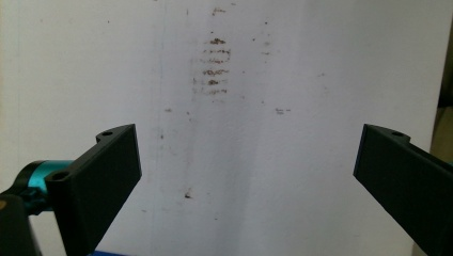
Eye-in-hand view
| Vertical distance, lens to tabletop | 10.3 inches |
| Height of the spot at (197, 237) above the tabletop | 0.0 inches |
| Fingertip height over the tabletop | 5.9 inches |
